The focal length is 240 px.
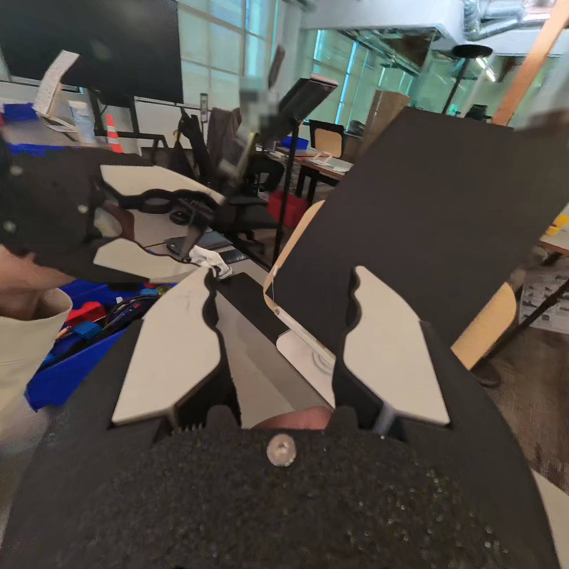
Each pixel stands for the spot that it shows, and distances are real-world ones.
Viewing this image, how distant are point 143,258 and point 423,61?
693.1cm

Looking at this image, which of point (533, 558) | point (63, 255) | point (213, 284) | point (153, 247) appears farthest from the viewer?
point (153, 247)

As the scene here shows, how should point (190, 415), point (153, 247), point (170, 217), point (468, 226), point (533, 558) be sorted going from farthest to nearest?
point (170, 217) > point (153, 247) > point (468, 226) > point (190, 415) > point (533, 558)

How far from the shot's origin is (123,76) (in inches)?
108.94

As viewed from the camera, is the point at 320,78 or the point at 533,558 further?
the point at 320,78

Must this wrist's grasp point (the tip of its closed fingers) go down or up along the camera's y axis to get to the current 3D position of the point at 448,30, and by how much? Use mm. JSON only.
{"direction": "up", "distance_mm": 3936}

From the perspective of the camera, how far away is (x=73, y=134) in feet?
5.56

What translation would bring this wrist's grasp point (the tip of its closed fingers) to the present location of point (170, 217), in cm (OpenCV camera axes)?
(-45.7, -25.8, 81.4)

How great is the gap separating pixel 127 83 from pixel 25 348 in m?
3.90

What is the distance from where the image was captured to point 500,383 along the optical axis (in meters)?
1.41

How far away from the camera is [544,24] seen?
2.91 meters

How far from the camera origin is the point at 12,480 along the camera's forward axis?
0.31 meters

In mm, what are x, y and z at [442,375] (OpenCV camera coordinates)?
(46, 26, 69)

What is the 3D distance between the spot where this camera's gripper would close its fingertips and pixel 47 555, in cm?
12.4

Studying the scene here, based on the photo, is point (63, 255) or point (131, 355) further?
point (63, 255)

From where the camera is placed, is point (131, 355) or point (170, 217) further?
point (170, 217)

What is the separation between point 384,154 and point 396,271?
0.716 feet

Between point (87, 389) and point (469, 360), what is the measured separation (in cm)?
37.1

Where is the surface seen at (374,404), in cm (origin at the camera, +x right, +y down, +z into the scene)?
(2.4, 3.2, 6.4)

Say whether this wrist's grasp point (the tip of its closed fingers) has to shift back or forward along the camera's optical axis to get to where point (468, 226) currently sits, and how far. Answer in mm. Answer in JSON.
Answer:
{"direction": "forward", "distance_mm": 185}

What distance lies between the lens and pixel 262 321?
1.960ft

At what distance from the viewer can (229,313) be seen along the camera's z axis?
60.2 cm

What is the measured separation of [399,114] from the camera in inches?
17.26

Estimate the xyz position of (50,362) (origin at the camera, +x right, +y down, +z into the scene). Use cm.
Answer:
(-39.8, 13.2, 40.6)

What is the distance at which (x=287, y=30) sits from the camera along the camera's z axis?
4.99 m

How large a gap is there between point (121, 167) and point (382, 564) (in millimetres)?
266

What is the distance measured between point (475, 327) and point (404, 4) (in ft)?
19.27
